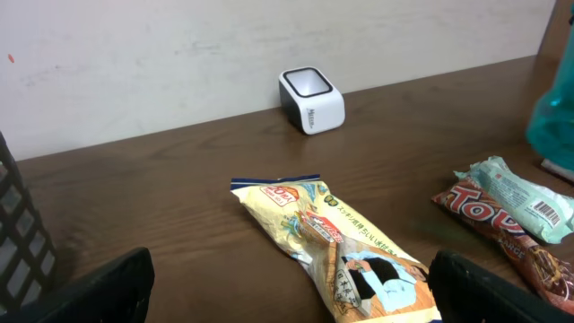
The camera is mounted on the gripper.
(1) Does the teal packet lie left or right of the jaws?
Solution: right
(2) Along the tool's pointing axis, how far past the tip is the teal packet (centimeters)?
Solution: approximately 17 cm
